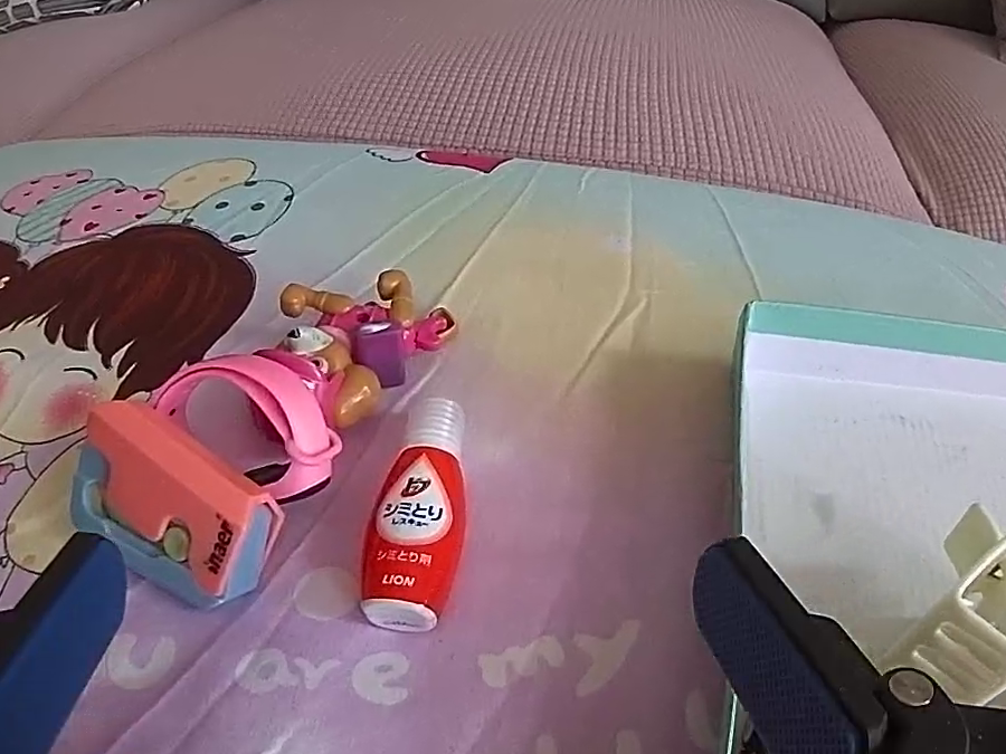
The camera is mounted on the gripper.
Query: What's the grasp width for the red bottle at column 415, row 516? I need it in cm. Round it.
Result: About 3 cm across.
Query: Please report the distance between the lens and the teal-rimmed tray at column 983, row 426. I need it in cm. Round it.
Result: Roughly 19 cm.
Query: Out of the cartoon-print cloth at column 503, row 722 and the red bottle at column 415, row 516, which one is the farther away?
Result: That would be the red bottle.
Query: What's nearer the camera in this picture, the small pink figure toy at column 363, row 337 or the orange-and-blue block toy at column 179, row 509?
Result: The orange-and-blue block toy is closest.
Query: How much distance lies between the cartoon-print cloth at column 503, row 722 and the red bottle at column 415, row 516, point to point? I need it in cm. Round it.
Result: approx 6 cm
